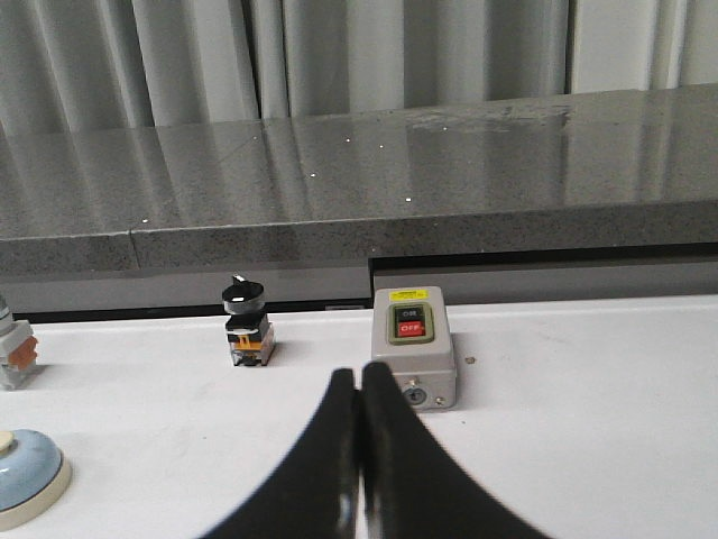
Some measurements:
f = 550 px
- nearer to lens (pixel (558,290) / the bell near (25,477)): the bell near (25,477)
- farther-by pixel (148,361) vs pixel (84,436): 8.4 centimetres
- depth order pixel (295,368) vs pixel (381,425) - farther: pixel (295,368)
